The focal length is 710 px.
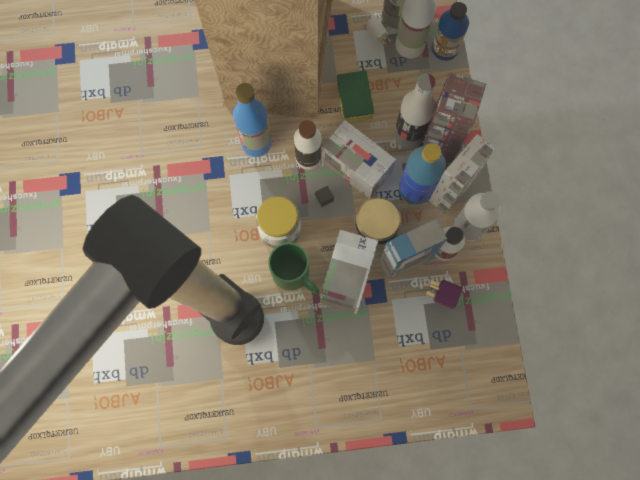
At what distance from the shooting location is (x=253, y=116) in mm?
1230

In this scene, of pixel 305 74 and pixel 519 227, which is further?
pixel 519 227

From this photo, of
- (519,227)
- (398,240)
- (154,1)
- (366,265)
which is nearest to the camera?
(398,240)

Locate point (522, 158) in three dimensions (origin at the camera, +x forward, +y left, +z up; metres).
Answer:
(2.154, -0.613, 0.247)

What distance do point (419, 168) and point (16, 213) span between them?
768mm

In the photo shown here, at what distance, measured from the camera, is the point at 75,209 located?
136.3 centimetres

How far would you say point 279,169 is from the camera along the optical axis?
138.4cm

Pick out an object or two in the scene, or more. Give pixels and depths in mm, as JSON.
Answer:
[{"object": "cube", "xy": [324, 196], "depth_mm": 1344}, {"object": "box", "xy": [454, 114], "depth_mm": 1197}]

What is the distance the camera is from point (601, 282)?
2.06 metres

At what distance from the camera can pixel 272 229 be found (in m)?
1.25

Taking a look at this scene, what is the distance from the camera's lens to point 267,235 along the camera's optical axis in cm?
126.6

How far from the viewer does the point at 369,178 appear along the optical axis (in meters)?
1.30

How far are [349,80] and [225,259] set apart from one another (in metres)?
0.42

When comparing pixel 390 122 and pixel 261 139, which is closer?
pixel 261 139

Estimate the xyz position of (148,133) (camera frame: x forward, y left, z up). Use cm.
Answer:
(140.1, 33.7, 21.0)

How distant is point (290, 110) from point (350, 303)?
0.40m

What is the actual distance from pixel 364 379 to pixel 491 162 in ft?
3.55

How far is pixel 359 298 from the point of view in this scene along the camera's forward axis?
4.091 ft
